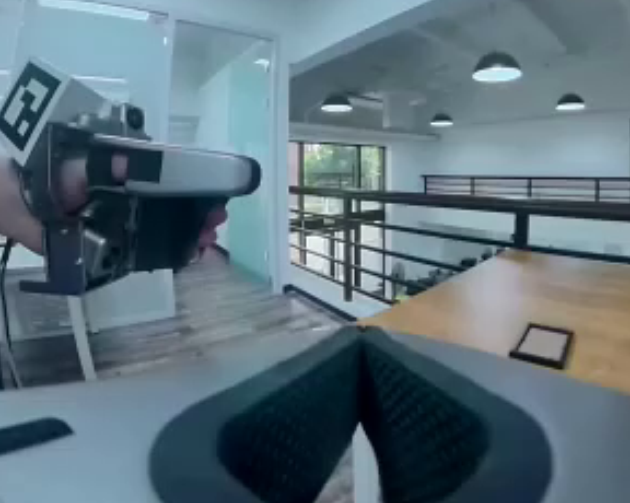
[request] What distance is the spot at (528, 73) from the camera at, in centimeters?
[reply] 453.6 centimeters or so.
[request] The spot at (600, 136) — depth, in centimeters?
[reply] Somewhere near 433.4 centimeters.
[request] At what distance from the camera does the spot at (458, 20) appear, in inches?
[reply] 138.7 inches or so.
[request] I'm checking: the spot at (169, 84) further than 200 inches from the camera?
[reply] nope
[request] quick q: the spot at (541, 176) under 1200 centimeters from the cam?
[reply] yep
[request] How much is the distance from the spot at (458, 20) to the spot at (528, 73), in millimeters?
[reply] 2121 millimeters or so.
